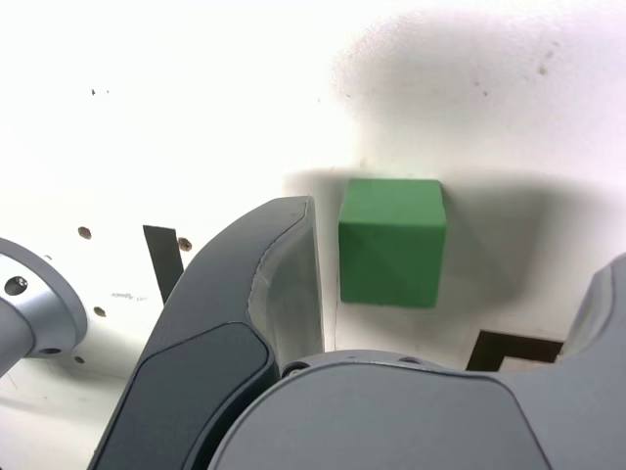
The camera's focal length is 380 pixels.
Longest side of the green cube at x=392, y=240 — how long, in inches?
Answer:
2.2 inches.
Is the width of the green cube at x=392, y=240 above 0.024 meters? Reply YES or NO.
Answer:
YES.
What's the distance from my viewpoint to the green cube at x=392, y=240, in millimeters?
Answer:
136 millimeters.
